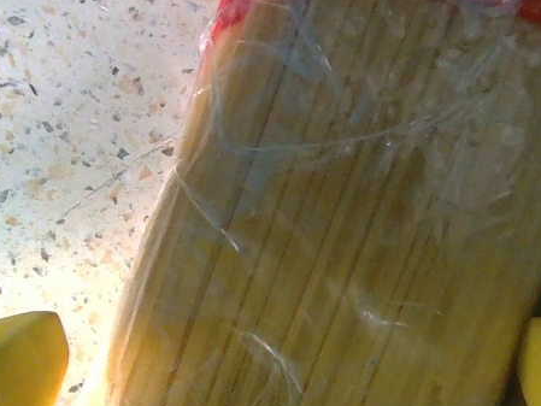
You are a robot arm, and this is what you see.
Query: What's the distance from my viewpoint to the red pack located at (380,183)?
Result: 3.2 in
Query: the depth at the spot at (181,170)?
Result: 3.4 in
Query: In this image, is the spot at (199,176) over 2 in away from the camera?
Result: yes
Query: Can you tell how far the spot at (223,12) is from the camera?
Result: 3.5 in
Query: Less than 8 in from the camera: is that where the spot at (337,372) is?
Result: yes
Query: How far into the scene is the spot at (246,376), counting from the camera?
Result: 3.4 in
